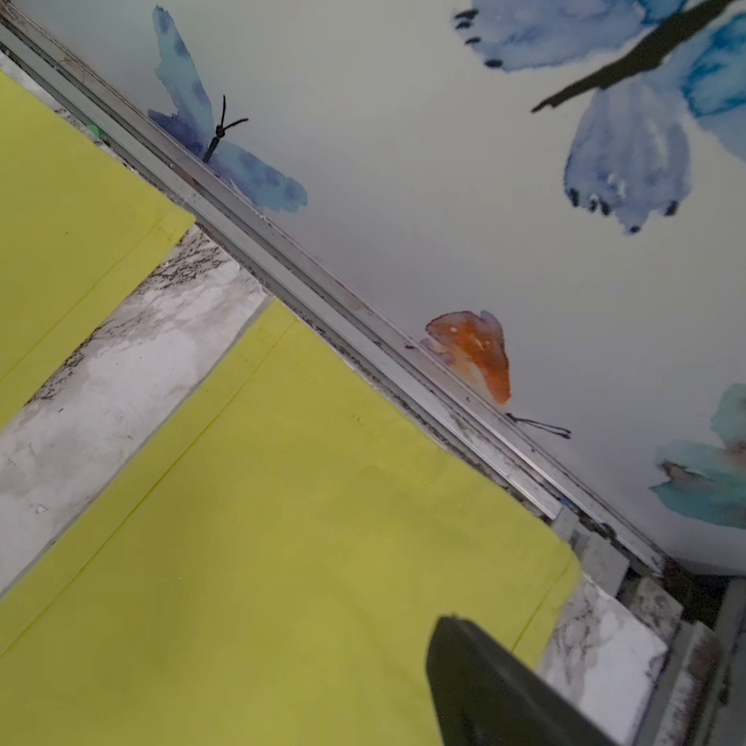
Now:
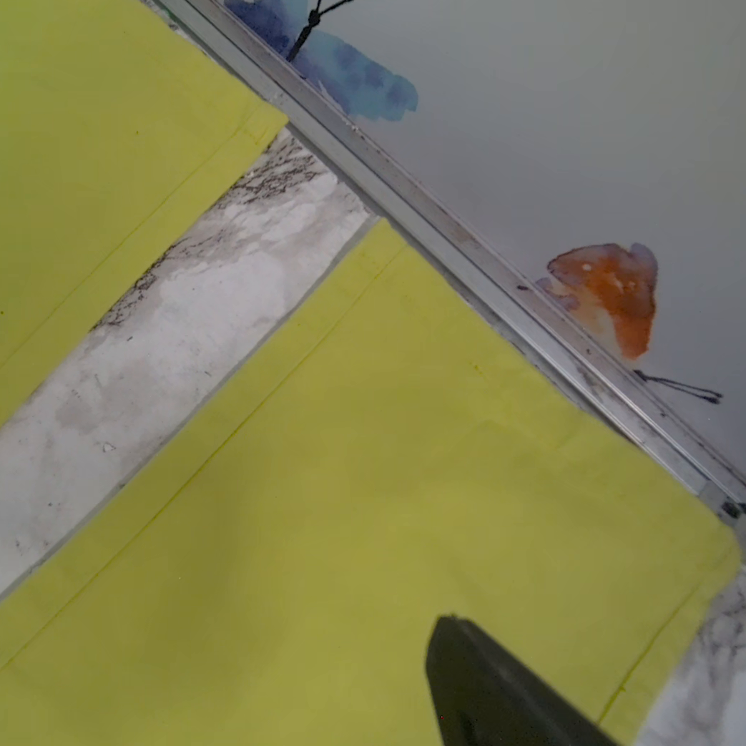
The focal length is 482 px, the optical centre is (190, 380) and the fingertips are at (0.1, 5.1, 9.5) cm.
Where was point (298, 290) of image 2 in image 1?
[208, 361]
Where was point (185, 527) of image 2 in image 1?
[111, 575]
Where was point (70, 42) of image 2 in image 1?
[8, 158]
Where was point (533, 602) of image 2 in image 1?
[416, 618]
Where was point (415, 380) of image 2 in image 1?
[309, 433]
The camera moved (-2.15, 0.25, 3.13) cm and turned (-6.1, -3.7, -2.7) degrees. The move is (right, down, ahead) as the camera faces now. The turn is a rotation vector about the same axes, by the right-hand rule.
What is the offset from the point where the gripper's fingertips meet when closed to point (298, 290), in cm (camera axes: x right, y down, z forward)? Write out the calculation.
Match in image 1: (208, 361)
Lens distortion: small
With the camera's turn undone = (208, 361) rotated by (6.1, 3.7, 2.7) degrees = (242, 311)
Shift in x = 242 − 298 = -56 px
Pixels from centre = 242 − 190 = 52 px
Depth = (focal length × move right − pixels from centre × move ahead) ÷ shift = (482 × (-2.15) − 52 × 3.13) ÷ (-56) = (-1036.3 − 162.76) ÷ (-56) = -1199.06 ÷ (-56) = 21.4 cm
Right of the camera ≈ 4.8 cm
Down from the camera ≈ -3.7 cm
From the fingertips = (right, down, depth) − fingertips = (4.8, -3.7, 21.4) − (0.1, 5.1, 9.5) = (4.7, -8.8, 11.9) cm
Would closing now pinch that exact spot? no
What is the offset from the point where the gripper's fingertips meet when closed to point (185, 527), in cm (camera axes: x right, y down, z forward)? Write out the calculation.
Match in image 1: (111, 575)
Lens distortion: small
With the camera's turn undone = (111, 575) rotated by (6.1, 3.7, 2.7) degrees = (137, 513)
Shift in x = 137 − 185 = -48 px
Pixels from centre = 137 − 190 = -53 px
Depth = (focal length × move right − pixels from centre × move ahead) ÷ shift = (482 × (-2.15) − (-53) × 3.13) ÷ (-48) = (-1036.3 − (-165.89)) ÷ (-48) = -870.41 ÷ (-48) = 18.1 cm
Right of the camera ≈ -0.2 cm
Down from the camera ≈ 5.2 cm
From the fingertips = (right, down, depth) − fingertips = (-0.2, 5.2, 18.1) − (0.1, 5.1, 9.5) = (-0.3, 0.1, 8.6) cm
Would closing now pinch that exact spot? no
